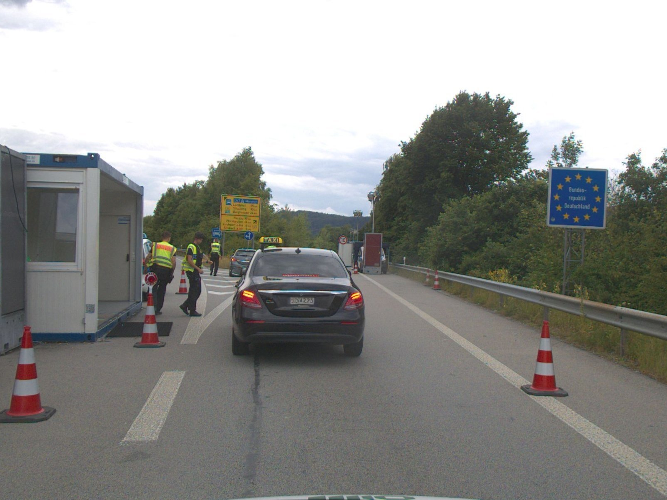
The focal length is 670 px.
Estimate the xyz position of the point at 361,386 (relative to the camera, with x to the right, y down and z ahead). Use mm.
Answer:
(310, 1454, 7505)

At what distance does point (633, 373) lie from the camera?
8.80 metres

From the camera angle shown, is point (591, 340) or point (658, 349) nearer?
point (658, 349)

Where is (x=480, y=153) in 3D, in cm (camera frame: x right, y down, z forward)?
(980, -612, 4507)

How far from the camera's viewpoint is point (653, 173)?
821 inches

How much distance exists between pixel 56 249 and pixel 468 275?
14.5m

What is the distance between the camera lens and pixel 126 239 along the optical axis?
16.3 meters

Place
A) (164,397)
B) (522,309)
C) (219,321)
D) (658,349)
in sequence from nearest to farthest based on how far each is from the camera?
(164,397) < (658,349) < (219,321) < (522,309)

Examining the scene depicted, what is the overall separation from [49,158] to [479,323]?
8987 millimetres

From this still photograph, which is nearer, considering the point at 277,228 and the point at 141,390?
the point at 141,390

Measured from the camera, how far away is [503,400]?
281 inches

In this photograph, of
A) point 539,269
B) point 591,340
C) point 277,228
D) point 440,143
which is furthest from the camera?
point 277,228

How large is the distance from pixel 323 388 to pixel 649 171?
16.8 m

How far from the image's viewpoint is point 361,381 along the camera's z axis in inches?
310

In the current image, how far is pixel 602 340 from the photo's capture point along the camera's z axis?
36.5ft

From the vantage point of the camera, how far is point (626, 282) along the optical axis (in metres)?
16.9

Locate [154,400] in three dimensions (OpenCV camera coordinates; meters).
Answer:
(-1.77, 1.41, 6.61)

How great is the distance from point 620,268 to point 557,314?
2.97m

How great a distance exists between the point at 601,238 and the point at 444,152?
80.1ft

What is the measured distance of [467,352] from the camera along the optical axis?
10210 millimetres

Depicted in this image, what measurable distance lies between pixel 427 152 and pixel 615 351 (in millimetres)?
36893

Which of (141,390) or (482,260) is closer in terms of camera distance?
(141,390)

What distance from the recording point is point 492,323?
14474mm
